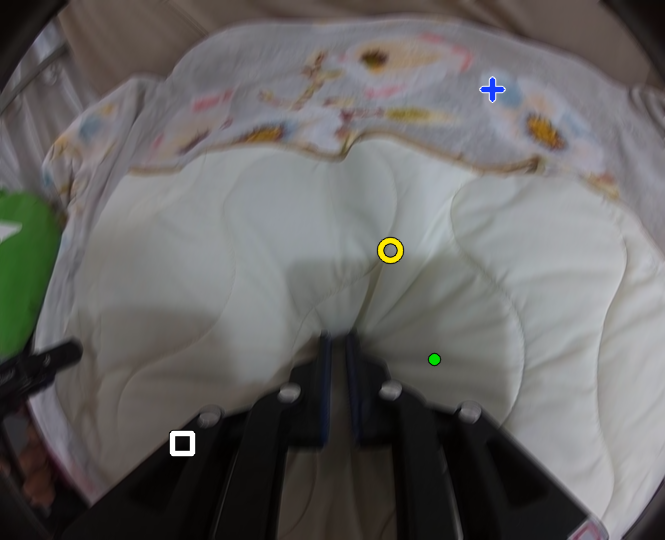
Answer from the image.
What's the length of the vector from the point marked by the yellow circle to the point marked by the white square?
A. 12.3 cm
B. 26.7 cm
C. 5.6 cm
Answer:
A. 12.3 cm
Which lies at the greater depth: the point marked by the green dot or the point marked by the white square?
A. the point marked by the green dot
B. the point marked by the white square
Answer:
A. the point marked by the green dot
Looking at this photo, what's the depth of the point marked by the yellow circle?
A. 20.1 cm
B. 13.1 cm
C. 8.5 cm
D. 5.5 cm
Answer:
B. 13.1 cm
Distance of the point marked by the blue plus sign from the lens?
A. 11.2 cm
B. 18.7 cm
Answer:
B. 18.7 cm
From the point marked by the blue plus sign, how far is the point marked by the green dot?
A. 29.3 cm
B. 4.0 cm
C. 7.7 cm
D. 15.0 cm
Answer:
A. 29.3 cm
